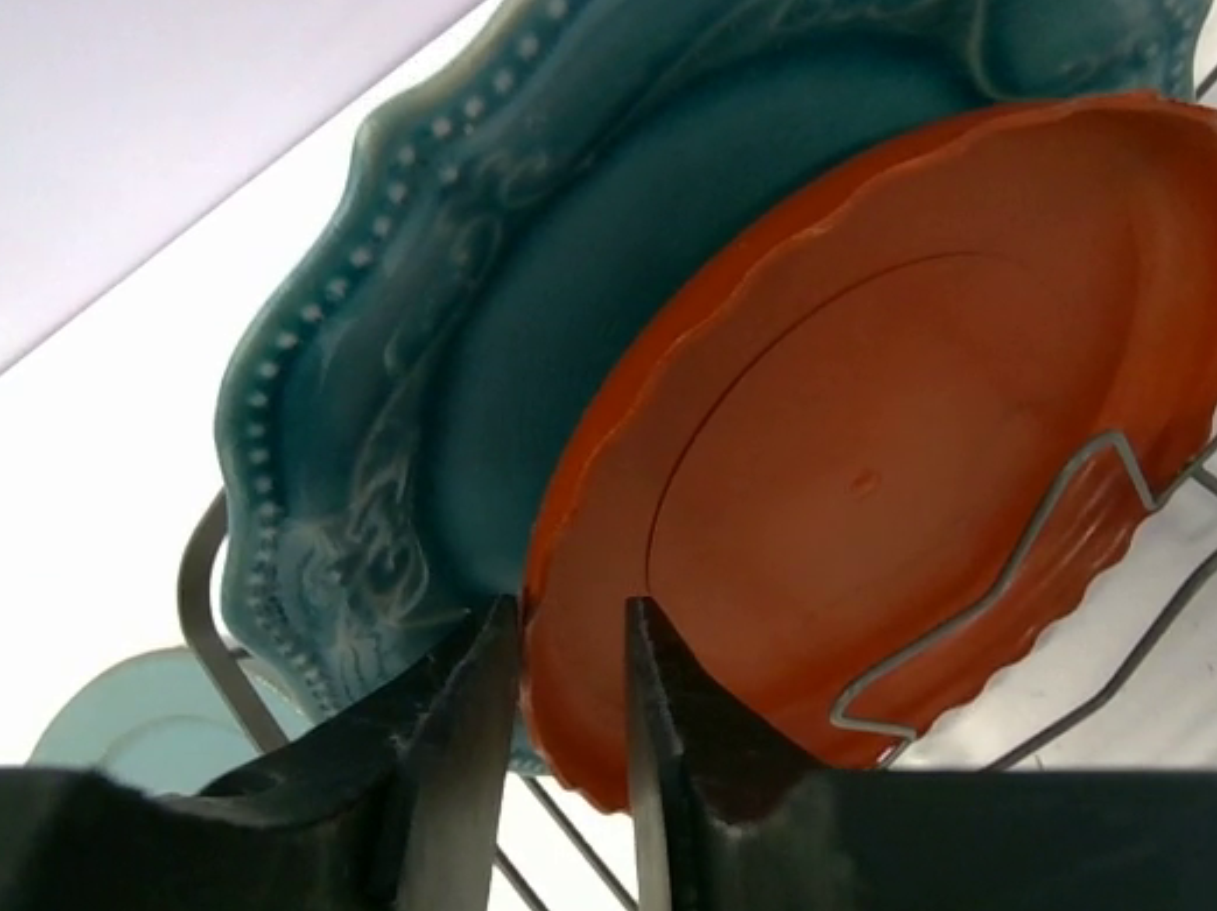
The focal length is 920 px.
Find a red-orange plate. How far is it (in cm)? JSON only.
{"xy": [819, 460], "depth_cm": 17.4}
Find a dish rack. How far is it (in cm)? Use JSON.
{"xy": [1138, 681], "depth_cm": 23.8}
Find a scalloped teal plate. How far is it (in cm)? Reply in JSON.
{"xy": [646, 94], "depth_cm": 12.4}
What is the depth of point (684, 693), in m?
0.102
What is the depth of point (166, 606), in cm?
39.6
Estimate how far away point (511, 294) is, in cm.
14.0
